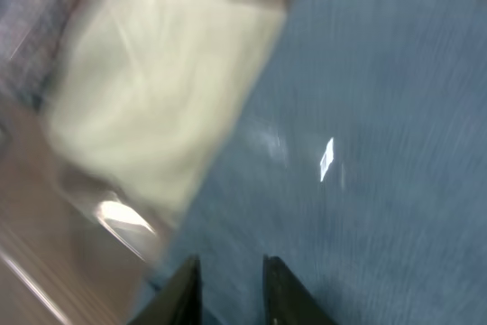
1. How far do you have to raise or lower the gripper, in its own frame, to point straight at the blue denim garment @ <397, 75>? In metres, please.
0.052 up
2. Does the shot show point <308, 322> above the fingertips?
no
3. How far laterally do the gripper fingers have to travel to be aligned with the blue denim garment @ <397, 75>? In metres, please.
0.071 to the right
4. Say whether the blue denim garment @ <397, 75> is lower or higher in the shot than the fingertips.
higher
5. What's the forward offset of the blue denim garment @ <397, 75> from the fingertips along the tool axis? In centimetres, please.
6.4
